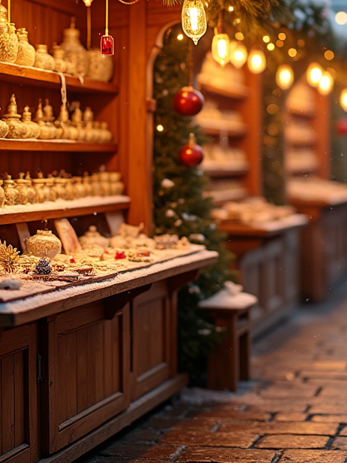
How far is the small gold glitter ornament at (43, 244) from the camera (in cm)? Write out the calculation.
Opposite edges: (26, 244), (61, 244)
Actual size ≈ 21.8 cm
Size in the image = 61 - 26 = 35 px
Focal length ≈ 840 px
Distance from the camera = focal length × actual size / size in the image = 840 × 21.8 / 35 = 523.2 cm
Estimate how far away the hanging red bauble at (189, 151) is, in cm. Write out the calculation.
Opposite edges: (194, 134), (178, 159)
Actual size ≈ 23.3 cm
Size in the image = √((194 - 178)² + (159 - 134)²) = 30 px
Distance from the camera = focal length × actual size / size in the image = 840 × 23.3 / 30 = 652.4 cm
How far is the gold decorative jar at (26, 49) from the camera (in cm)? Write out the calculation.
Opposite edges: (25, 28), (24, 66)
Actual size ≈ 23.6 cm
Size in the image = √((25 - 24)² + (66 - 28)²) = 38 px
Distance from the camera = focal length × actual size / size in the image = 840 × 23.6 / 38 = 521.7 cm
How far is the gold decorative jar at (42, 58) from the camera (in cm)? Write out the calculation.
Opposite edges: (44, 44), (44, 69)
Actual size ≈ 16.5 cm
Size in the image = 69 - 44 = 25 px
Distance from the camera = focal length × actual size / size in the image = 840 × 16.5 / 25 = 554.4 cm
